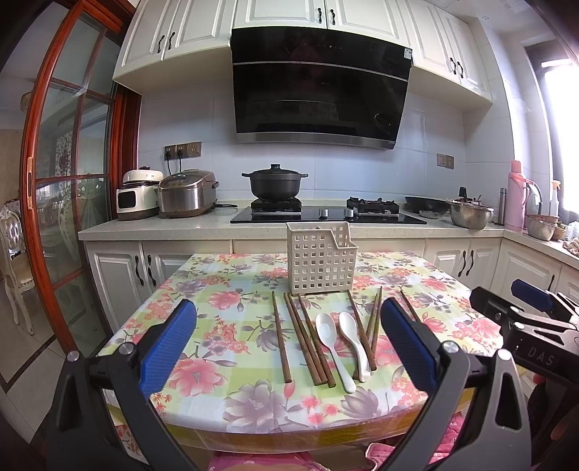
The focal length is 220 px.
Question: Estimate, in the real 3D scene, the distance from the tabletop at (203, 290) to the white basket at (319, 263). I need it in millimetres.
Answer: 279 mm

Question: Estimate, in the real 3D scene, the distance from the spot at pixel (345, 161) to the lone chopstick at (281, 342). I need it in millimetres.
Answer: 1171 mm

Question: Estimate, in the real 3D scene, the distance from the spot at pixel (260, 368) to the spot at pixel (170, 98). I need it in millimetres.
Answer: 1540 mm

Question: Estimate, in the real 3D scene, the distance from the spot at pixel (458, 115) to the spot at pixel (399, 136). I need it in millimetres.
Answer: 664 mm

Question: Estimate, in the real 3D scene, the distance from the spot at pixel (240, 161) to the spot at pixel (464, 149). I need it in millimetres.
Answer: 1656 mm

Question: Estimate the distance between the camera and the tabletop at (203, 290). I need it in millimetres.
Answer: 495 mm

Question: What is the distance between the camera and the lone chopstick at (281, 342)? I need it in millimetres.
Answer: 328 mm

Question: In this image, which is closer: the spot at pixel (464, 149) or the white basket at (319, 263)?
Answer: the white basket at (319, 263)

